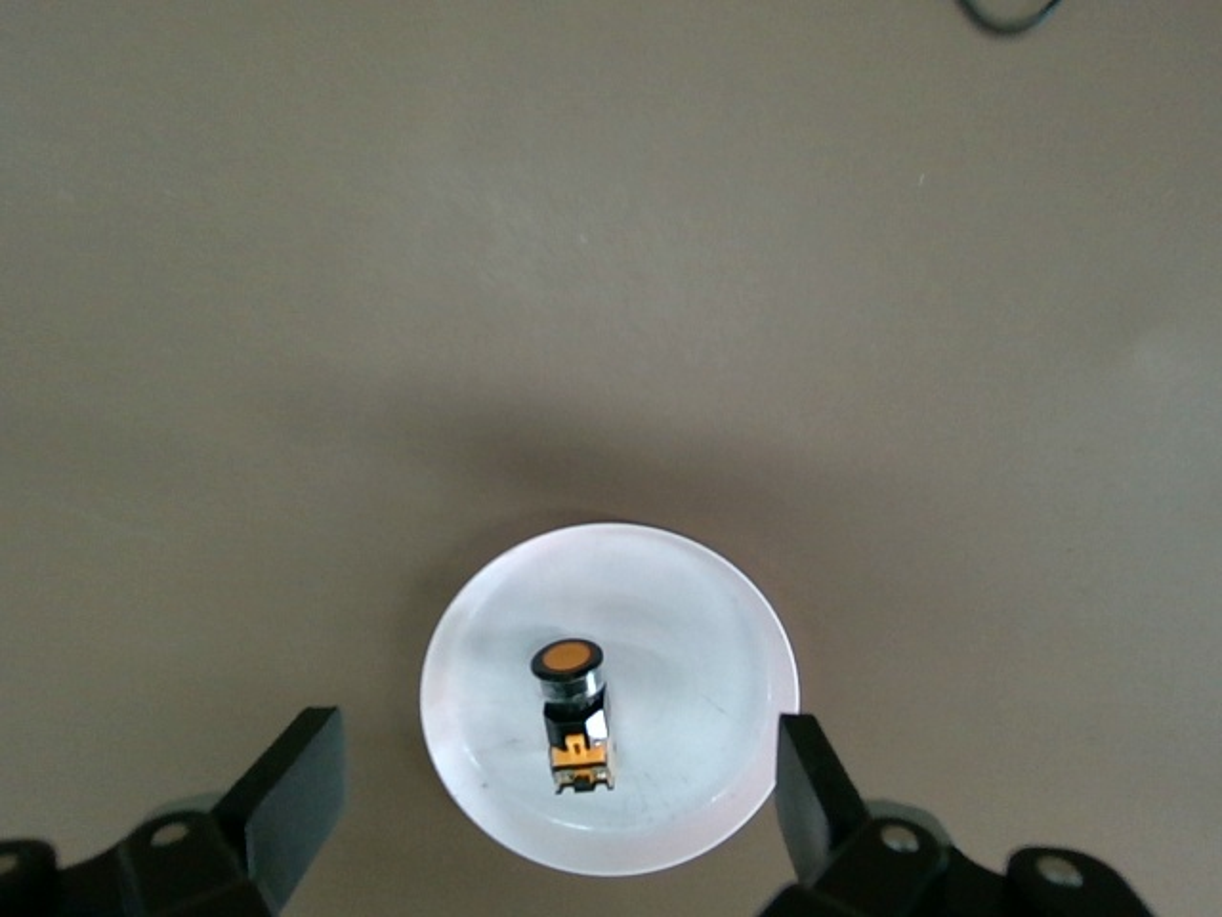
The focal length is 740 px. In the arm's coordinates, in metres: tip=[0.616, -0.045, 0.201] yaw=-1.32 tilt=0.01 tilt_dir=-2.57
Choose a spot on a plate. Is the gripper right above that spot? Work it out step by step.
Plate: at (713, 640)
Where the gripper would land: (587, 536)
Error right in the picture ≈ 0.061 m
Error up in the picture ≈ -0.055 m
Picture right, in the arm's axes = (cos(yaw), sin(yaw)) = (cos(-1.32), sin(-1.32)) = (0.248, -0.969)
Picture up, in the arm's axes = (-sin(yaw), cos(yaw)) = (0.969, 0.248)
Move = error right × picture right + error up × picture up = 0.061 × (0.248, -0.969) + (-0.055) × (0.969, 0.248) = (-0.038, -0.073) m
New position = tip + move = (0.616, -0.045) + (-0.038, -0.073) = (0.578, -0.118) m
Distance to move = √((-0.038)² + (-0.073)²) = 0.082 m
Lined up (within 0.02 m)? 0.082 ≥ 0.02, so no
